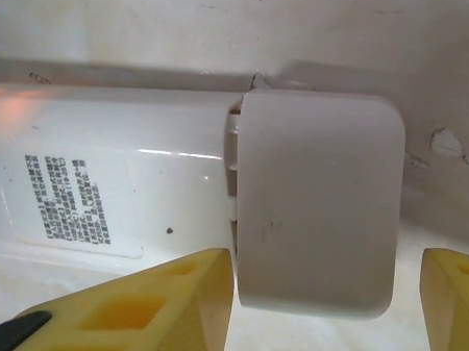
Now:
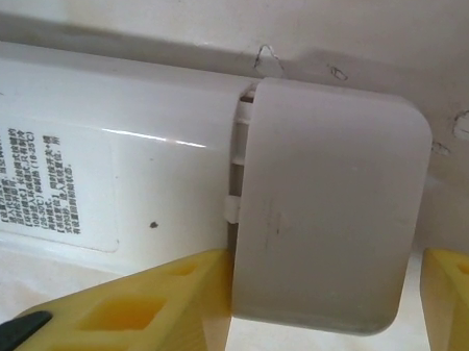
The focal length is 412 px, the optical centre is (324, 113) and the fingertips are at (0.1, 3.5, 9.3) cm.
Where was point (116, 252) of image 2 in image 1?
[141, 258]
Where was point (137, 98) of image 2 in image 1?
[145, 120]
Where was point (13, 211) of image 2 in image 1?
[55, 228]
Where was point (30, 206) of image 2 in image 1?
[69, 223]
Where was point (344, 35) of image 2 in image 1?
[326, 62]
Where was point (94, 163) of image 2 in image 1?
[115, 179]
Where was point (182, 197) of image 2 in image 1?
[190, 204]
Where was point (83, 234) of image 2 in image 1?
[113, 244]
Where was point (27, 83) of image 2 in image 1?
[56, 117]
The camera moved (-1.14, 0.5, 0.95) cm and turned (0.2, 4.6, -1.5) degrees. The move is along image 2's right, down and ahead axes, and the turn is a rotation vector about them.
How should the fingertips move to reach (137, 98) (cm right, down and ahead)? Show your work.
Same point in image 1: (145, 120)
Lens distortion: small
Corrected for the turn = (145, 120) rotated by (-0.2, -4.6, 1.5) degrees = (104, 116)
Shift in x = 104 - 137 = -33 px
Pixels from centre = 104 - 324 = -220 px
Depth = (focal length * move right - pixels from centre * move ahead) / shift = (412 * (-1.14) - (-220) * 0.95) / (-33) = (-469.68 - (-209)) / (-33) = -260.68 / (-33) = 7.9 cm
Right of the camera = (x - centre x) * depth / focal length = (137 - 324) * 7.9 / 412 = -3.6 cm
Down from the camera = (y - centre y) * depth / focal length = (98 - 113) * 7.9 / 412 = -0.3 cm
From the fingertips = (right, down, depth) - fingertips = (-3.6, -0.3, 7.9) - (0.1, 3.5, 9.3) = (-3.7, -3.8, -1.4) cm
Between the fingers? no
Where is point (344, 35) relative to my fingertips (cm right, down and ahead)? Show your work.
Same point in image 1: (326, 62)
Lens distortion: small
Corrected for the turn = (326, 62) rotated by (-0.2, -4.6, 1.5) degrees = (294, 63)
Shift in x = 294 - 344 = -50 px
Pixels from centre = 294 - 324 = -30 px
Depth = (focal length * move right - pixels from centre * move ahead) / shift = (412 * (-1.14) - (-30) * 0.95) / (-50) = (-469.68 - (-28.5)) / (-50) = -441.18 / (-50) = 8.8 cm
Right of the camera = (x - centre x) * depth / focal length = (344 - 324) * 8.8 / 412 = 0.4 cm
Down from the camera = (y - centre y) * depth / focal length = (35 - 113) * 8.8 / 412 = -1.7 cm
From the fingertips = (right, down, depth) - fingertips = (0.4, -1.7, 8.8) - (0.1, 3.5, 9.3) = (0.3, -5.2, -0.5) cm
Between the fingers? no
